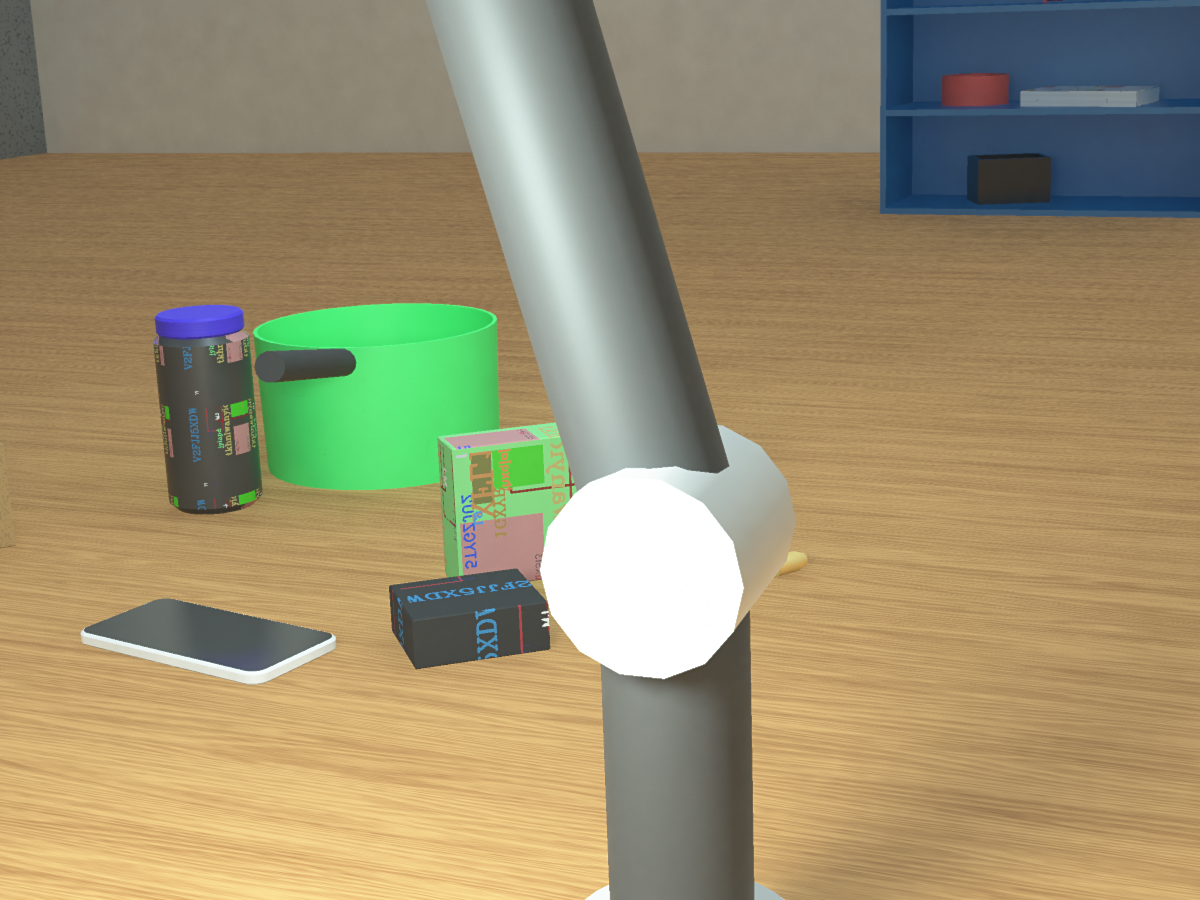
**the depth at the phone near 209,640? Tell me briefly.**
1054mm from the camera.

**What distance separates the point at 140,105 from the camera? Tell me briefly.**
Looks like 4768mm.

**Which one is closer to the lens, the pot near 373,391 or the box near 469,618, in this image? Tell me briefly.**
The box is closer to the camera.

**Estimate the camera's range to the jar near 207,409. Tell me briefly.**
1320mm from the camera.

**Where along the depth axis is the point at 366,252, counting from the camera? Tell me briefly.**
Its depth is about 2727mm.

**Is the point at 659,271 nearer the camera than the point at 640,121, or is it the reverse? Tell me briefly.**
the point at 659,271

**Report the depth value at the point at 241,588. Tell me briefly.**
I'd say 1172mm.

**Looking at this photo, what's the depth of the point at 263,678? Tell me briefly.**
Maybe 1003mm.

